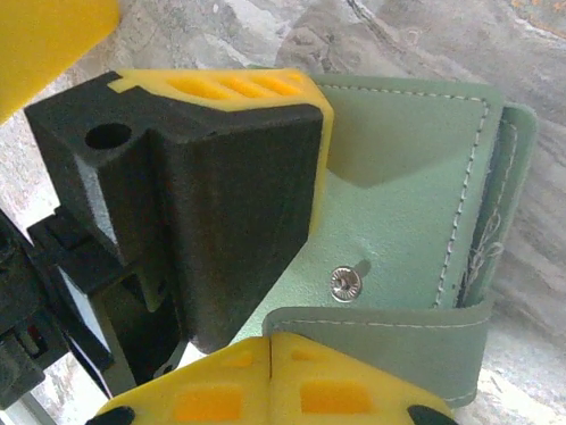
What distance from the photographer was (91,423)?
0.202 ft

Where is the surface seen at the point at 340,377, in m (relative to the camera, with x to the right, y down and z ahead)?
(0.009, 0.027, 0.074)

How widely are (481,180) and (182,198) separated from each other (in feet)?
0.206

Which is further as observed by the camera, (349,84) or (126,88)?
(349,84)

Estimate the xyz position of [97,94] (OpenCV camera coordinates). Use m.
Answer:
(-0.028, -0.018, 0.065)

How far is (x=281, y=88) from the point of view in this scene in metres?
0.098

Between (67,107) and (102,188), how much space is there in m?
0.016

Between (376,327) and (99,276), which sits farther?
(376,327)

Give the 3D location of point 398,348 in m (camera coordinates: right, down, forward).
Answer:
(0.024, 0.028, 0.093)

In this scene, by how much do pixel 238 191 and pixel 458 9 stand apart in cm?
7.7

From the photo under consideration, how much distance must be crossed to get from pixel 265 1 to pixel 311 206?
7.4 centimetres

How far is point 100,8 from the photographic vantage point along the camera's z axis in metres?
0.161

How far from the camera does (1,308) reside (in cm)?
7.8

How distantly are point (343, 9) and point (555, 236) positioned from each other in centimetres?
7.9

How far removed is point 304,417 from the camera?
0.063 metres

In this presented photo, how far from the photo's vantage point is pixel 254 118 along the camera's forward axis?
71 millimetres

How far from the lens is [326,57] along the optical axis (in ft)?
0.416

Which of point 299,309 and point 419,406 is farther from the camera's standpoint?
point 299,309

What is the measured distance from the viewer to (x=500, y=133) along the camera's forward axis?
9.8 centimetres

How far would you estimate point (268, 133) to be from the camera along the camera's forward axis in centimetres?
7.2

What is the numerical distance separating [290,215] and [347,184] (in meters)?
0.017
